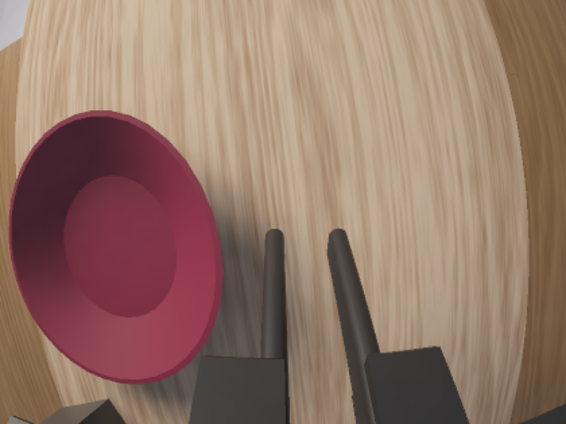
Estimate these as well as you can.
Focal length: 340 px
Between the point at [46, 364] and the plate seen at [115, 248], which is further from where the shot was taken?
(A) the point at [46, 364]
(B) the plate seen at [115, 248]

A

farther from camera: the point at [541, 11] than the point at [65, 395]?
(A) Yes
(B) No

B

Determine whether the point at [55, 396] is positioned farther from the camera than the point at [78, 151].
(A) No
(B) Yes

B

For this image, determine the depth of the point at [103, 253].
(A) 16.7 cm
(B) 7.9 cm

A

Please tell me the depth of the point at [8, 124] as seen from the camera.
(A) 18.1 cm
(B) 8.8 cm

A

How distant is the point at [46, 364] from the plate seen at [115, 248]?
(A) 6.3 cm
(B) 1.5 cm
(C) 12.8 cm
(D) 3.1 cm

C

